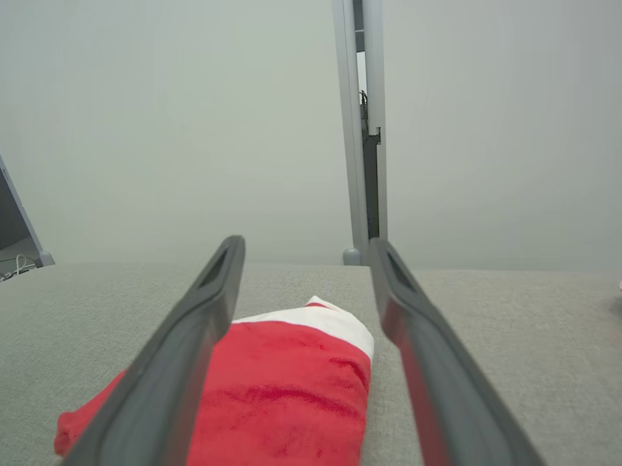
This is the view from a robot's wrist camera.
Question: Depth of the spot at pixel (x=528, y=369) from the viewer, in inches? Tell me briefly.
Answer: The distance from the camera to the spot at pixel (x=528, y=369) is 9.2in.

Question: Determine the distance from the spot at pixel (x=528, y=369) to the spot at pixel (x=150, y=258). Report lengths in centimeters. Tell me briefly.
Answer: Straight-line distance, the spot at pixel (x=528, y=369) to the spot at pixel (x=150, y=258): 92.5cm.

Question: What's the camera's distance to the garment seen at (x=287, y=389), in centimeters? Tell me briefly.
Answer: The garment seen at (x=287, y=389) appears at a camera distance of 18.1cm.

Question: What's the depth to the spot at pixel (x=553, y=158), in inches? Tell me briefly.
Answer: The spot at pixel (x=553, y=158) is at a depth of 21.9in.

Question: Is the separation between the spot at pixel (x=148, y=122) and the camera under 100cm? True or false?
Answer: true

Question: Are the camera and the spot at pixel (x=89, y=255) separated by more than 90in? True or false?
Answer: false

